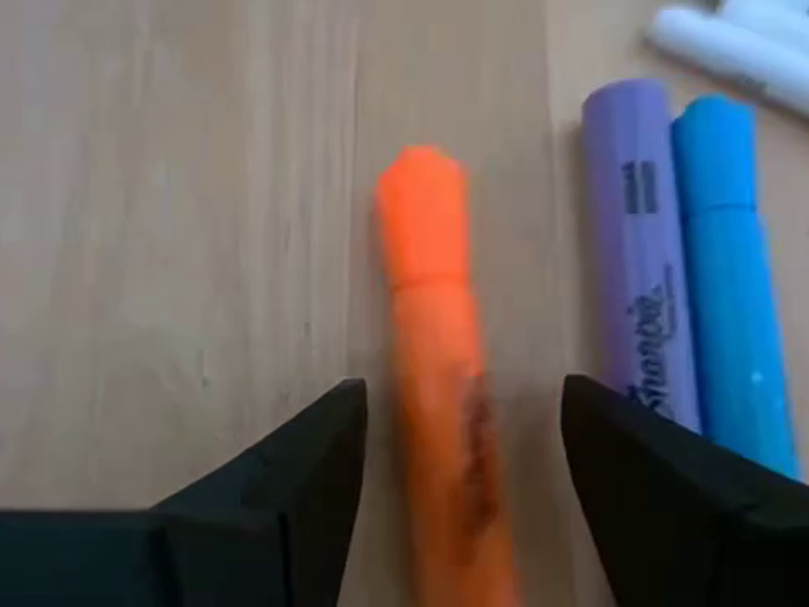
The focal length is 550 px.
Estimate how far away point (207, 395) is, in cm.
10.6
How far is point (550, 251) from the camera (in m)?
0.12
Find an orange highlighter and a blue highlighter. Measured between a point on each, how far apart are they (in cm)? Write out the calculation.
Orange highlighter: pixel (438, 387), depth ≈ 10.0 cm
Blue highlighter: pixel (730, 275), depth ≈ 10.7 cm
Difference across the image ≈ 6.1 cm
Depth difference = 10.7 - 10.0 = 0.7 cm
Total distance = √(difference across the image² + depth difference²) = √(6.1² + 0.7²) = 6.1 cm
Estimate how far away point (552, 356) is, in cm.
11.6
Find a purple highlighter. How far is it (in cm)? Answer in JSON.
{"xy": [633, 251], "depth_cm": 10.6}
